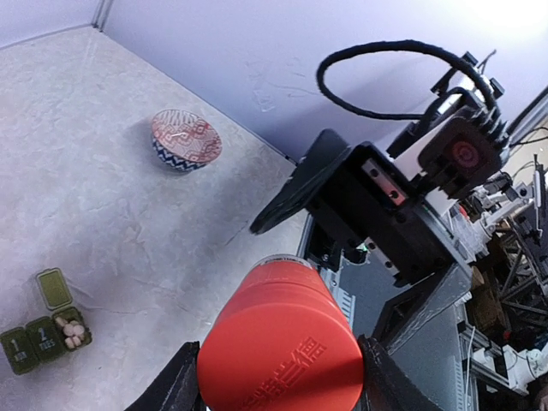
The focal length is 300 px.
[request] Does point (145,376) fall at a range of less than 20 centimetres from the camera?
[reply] no
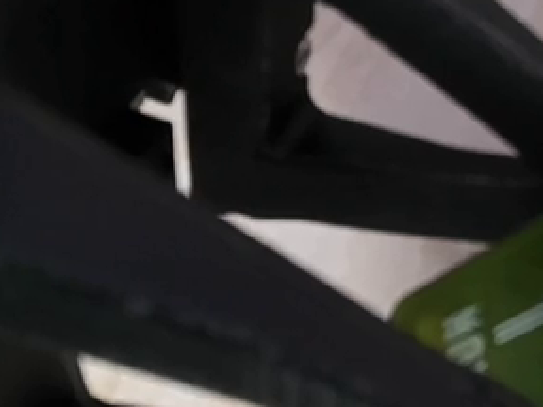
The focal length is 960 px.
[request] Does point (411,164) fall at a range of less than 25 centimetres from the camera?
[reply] yes
